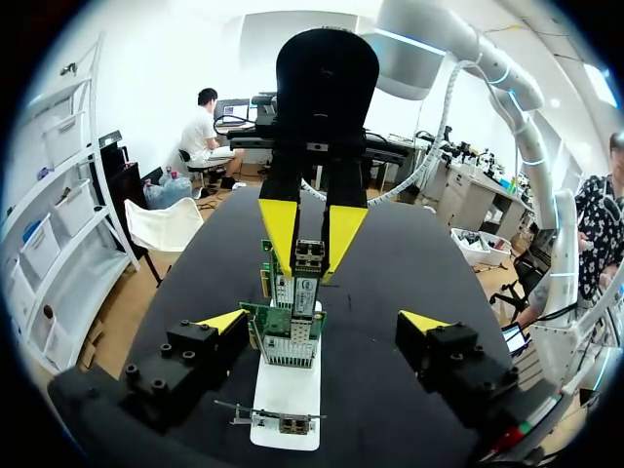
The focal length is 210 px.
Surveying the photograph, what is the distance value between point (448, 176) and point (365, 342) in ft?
6.877

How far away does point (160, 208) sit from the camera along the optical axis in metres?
1.405

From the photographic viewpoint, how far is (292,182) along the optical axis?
0.112 metres

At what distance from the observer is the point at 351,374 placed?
0.757 ft

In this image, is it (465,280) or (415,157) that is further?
(415,157)

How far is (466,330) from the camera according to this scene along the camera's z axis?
66mm

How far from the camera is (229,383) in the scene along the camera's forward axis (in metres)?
0.196

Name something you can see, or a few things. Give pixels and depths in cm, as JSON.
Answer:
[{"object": "white stand", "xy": [289, 394], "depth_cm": 19.7}]

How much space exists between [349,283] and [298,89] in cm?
31.9

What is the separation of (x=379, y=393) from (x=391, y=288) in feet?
0.654

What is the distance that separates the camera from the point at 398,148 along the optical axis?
0.139 meters

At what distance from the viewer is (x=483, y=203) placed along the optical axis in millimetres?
1500

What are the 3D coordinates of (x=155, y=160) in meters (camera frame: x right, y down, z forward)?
(-1.868, -0.880, 1.617)

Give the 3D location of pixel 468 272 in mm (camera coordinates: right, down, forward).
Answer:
(368, 85, 414)

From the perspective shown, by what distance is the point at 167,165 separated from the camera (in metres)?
1.843

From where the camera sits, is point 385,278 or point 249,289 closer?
point 249,289

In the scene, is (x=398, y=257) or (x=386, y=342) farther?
(x=398, y=257)

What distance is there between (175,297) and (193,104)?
2.923 metres
